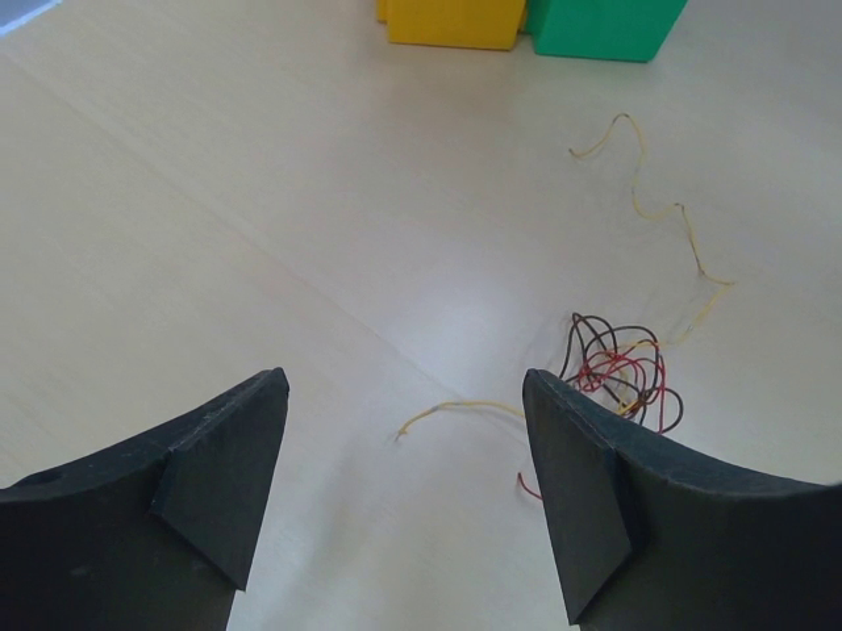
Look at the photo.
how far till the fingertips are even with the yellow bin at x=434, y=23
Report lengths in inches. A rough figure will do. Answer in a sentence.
For the fingertips to be even with the yellow bin at x=434, y=23, the arm must advance 14 inches.
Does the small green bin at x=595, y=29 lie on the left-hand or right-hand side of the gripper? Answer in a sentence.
Compared with the jaws, the small green bin at x=595, y=29 is off to the right.
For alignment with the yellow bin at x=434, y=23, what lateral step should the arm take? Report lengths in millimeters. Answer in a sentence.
The lateral shift required before the jaws line up with the yellow bin at x=434, y=23 is 15 millimeters right.
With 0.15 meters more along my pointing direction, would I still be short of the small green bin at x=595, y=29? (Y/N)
Y.
